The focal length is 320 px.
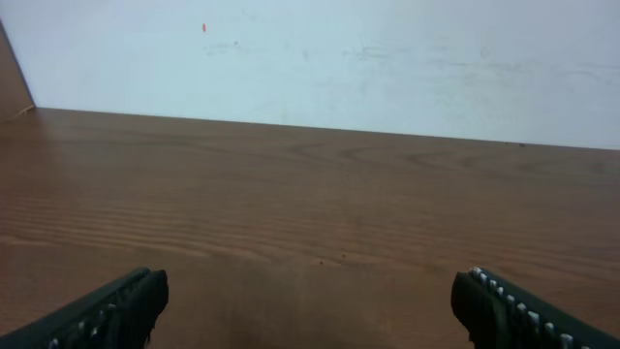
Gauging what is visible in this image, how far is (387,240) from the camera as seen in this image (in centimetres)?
35.4

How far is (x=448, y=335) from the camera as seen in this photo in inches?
10.28

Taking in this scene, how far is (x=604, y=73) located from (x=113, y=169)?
814 millimetres

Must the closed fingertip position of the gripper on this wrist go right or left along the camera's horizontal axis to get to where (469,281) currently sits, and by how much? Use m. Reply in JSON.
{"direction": "right", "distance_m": 0.049}

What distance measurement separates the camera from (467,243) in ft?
1.177

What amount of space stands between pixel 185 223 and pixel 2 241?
0.174m

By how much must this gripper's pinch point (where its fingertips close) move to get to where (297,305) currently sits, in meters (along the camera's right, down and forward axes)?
(-0.012, 0.081, 0.181)

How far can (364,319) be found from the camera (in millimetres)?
269

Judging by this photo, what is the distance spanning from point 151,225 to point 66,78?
42.6cm

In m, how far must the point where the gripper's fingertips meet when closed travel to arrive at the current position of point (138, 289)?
0.048

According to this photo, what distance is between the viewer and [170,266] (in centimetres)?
30.3

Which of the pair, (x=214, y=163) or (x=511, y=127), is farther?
(x=511, y=127)

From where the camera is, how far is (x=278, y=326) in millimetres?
258

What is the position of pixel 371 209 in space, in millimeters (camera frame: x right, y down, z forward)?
(75, 44, 401)

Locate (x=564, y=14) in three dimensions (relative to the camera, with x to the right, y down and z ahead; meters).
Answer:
(0.404, -0.258, 0.500)

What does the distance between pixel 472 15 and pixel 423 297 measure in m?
0.452

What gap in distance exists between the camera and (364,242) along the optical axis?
0.349 m

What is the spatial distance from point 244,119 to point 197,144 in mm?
115

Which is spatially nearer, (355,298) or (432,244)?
(355,298)

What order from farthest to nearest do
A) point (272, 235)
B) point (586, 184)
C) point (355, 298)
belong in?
point (586, 184), point (272, 235), point (355, 298)

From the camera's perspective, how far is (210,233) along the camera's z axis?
0.346 meters

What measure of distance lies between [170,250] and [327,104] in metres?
0.372

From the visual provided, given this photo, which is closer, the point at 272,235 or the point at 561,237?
the point at 272,235

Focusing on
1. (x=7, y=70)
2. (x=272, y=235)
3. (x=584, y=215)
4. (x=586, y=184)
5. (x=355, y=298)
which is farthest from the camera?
(x=7, y=70)

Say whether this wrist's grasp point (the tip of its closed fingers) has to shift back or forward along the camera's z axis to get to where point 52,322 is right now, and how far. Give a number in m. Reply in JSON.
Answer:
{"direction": "back", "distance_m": 0.033}

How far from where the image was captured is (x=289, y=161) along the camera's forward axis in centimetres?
49.1

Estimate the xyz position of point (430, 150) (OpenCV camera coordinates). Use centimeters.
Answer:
(20.8, -4.3, 55.4)
